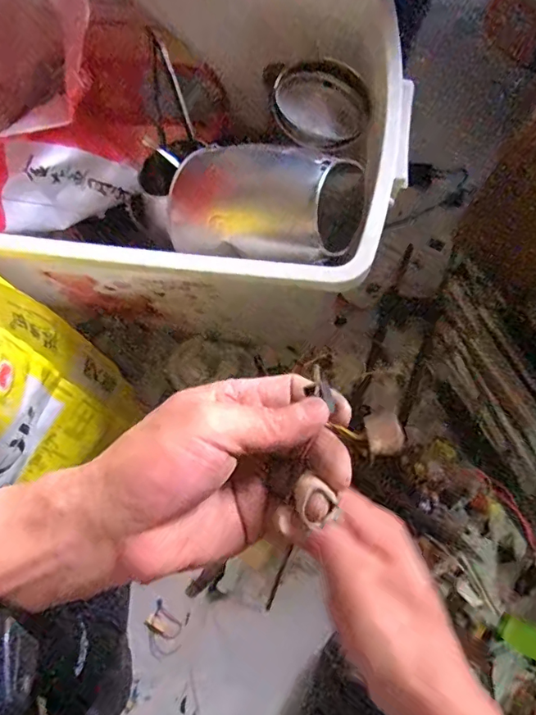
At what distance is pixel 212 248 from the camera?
1.698 ft

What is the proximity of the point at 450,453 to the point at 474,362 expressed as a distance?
138mm

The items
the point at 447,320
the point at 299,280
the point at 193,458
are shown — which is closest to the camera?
the point at 193,458

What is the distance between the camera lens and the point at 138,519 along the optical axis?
0.218 metres

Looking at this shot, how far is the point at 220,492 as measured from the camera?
251mm

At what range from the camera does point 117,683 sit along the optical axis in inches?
24.58

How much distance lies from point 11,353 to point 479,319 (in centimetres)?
62.0

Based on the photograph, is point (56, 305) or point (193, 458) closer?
point (193, 458)

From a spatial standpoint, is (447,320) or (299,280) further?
(447,320)

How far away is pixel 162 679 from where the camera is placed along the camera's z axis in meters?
0.646

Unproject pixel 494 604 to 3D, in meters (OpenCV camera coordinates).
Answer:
(0.298, 0.324, 0.656)

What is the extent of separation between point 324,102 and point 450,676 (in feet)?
1.885

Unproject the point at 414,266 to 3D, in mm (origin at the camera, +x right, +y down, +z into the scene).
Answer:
(227, -142, 774)

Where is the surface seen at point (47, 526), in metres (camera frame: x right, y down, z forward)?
(-0.098, 0.075, 0.222)

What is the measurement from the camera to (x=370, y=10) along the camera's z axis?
0.594m

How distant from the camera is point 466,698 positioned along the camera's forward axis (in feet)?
0.759

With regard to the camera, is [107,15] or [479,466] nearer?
[107,15]

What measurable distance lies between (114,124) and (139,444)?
58.1 cm

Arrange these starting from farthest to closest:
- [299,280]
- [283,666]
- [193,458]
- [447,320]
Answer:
[447,320], [283,666], [299,280], [193,458]

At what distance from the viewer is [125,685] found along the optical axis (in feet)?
2.086

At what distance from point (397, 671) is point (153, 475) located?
14.4 centimetres

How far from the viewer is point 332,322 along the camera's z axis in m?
0.766

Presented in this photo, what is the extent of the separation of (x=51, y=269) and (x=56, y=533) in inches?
15.92
